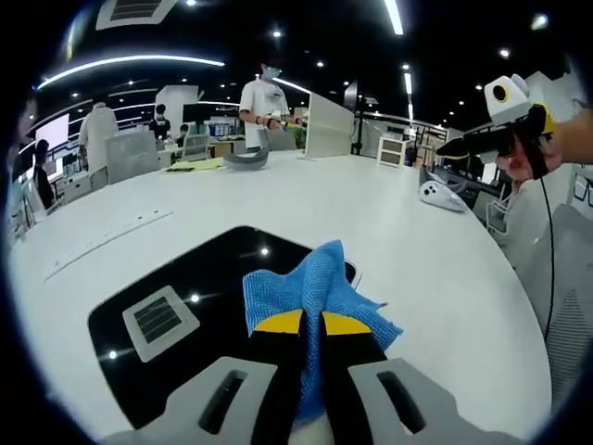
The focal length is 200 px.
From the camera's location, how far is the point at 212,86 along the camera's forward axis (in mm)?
4429

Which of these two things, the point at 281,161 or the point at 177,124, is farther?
the point at 177,124

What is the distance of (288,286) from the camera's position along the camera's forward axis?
13.0cm

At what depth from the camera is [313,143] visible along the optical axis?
38.97 inches

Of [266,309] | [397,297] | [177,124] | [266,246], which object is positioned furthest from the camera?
[177,124]

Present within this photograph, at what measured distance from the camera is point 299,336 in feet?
0.262

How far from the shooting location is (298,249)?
207mm

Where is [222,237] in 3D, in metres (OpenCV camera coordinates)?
(-0.099, 0.013, 0.215)

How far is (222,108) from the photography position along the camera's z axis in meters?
5.033

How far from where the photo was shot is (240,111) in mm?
1249

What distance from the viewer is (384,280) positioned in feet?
0.576

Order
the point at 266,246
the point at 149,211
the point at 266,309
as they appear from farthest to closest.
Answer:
the point at 149,211, the point at 266,246, the point at 266,309

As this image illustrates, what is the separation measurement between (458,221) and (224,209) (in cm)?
48.8

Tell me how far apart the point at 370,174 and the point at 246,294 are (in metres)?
0.701

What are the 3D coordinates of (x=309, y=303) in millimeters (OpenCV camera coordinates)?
(2, 49, 119)

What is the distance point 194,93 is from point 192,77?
760 millimetres

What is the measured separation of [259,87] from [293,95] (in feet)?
16.251

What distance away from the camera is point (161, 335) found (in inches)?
3.58

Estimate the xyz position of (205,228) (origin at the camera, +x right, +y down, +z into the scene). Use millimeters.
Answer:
(-138, 2, 241)

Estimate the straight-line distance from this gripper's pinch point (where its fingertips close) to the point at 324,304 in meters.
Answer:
0.015

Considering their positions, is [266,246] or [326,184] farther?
[326,184]

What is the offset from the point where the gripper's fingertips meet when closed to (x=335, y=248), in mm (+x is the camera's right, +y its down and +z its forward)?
(25, -33, 28)

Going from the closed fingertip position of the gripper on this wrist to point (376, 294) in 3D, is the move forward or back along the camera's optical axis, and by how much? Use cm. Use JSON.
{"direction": "forward", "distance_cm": 3.4}

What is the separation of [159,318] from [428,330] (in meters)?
0.207

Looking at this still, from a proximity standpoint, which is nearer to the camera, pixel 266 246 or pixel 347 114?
pixel 266 246

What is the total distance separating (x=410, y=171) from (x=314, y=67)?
425.4 cm

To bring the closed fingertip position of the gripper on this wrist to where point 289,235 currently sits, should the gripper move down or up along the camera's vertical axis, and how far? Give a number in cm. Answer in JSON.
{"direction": "up", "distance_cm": 4.1}
